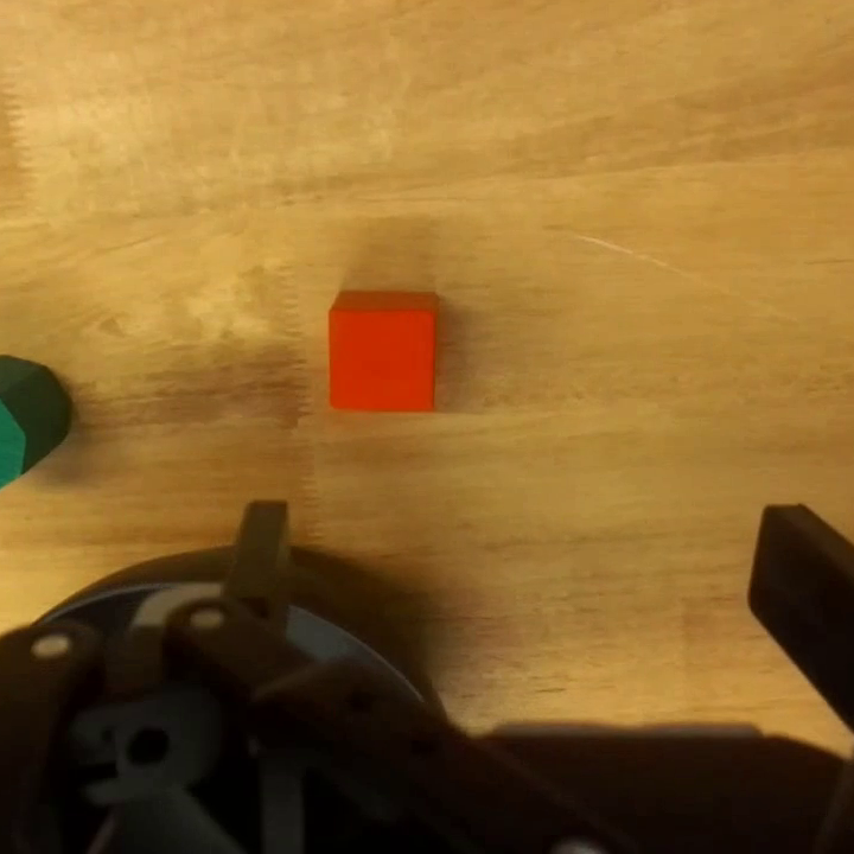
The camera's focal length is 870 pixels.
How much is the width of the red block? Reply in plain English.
It measures about 3.2 centimeters.
